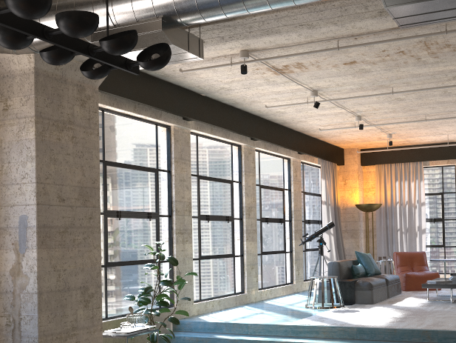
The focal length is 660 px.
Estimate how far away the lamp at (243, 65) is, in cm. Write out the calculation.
Edge pixels: (244, 49), (244, 74)
Actual size ≈ 28.4 cm
Apparent size = 74 − 49 = 25 px
Depth = focal length × actual size ÷ apparent size = 660 × 28.4 ÷ 25 = 749.8 cm
